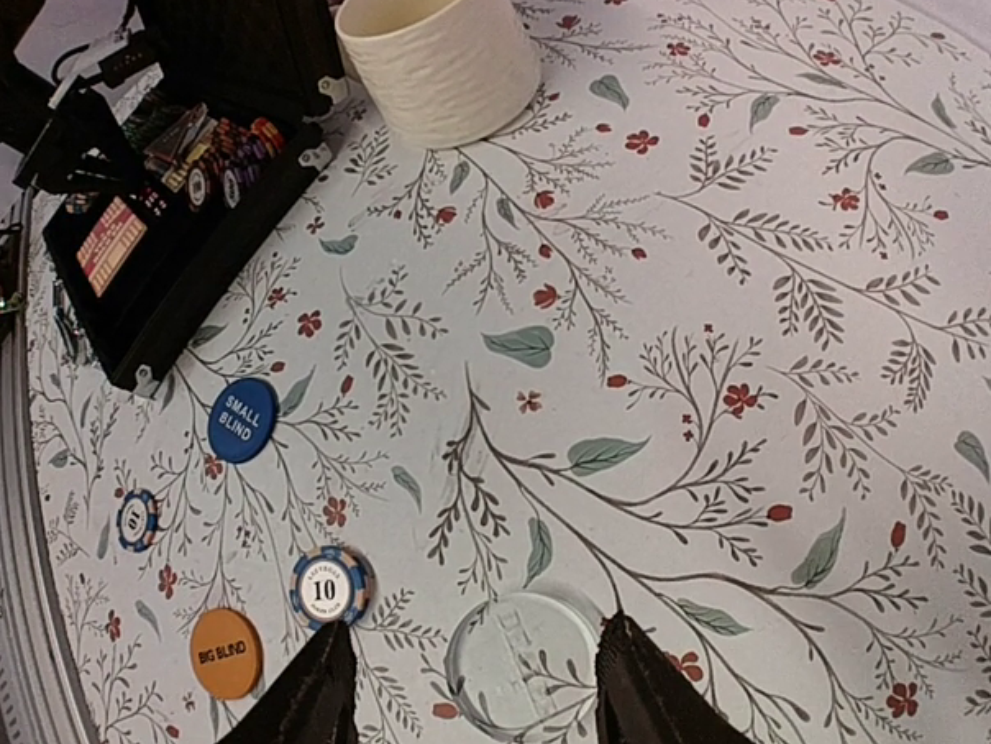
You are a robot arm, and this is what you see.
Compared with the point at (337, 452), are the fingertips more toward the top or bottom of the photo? Bottom.
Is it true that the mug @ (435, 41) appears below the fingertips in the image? No.
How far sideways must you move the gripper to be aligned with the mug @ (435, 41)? 1.6 cm to the left.
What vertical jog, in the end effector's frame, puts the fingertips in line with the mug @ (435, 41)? 12.4 cm up.
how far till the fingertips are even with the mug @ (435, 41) Approximately 22.1 cm.
